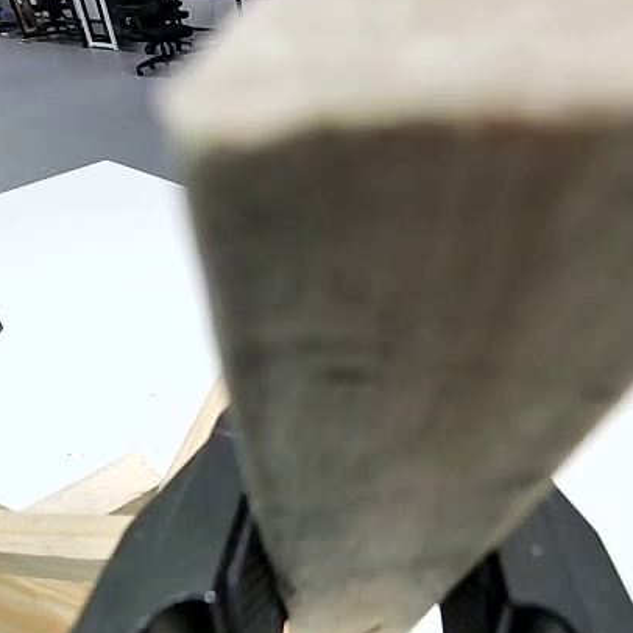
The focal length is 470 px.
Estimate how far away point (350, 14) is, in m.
0.036
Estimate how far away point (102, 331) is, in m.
0.414
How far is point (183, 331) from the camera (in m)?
0.413
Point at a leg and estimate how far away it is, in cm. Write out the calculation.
Position in the image: (451, 312)
Endpoints: (227, 25), (621, 398)
Apparent size = sqrt((621 - 227)^2 + (398 - 25)^2) = 543 px
Real size: about 4.6 cm
Distance from the camera = focal length * real size / apparent size = 470 * 4.6 / 543 = 4.0 cm
